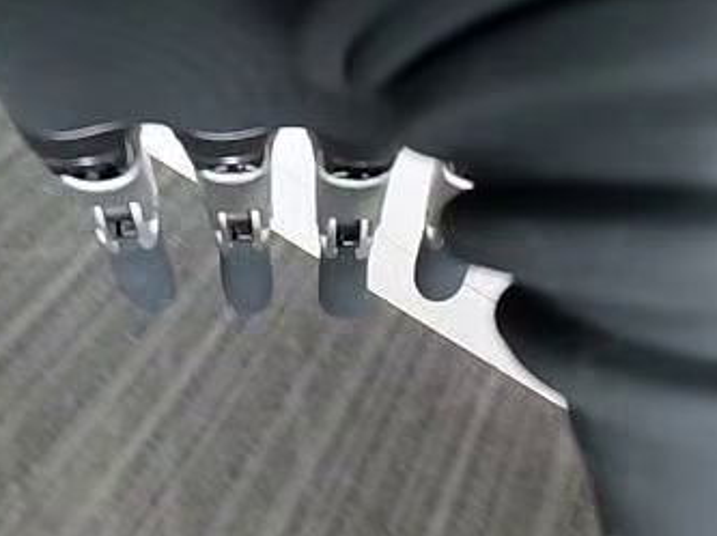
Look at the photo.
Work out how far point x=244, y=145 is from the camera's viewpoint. Roughly 14.7 centimeters
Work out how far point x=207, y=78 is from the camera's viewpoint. Roughly 8.0 centimeters
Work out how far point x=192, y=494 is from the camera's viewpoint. Roughly 55.0 centimeters
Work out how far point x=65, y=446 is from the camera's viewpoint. Roughly 54.4 centimeters
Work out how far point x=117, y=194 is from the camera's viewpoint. Roughly 14.6 centimeters
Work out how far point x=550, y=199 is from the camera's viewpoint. Roughly 6.3 centimeters
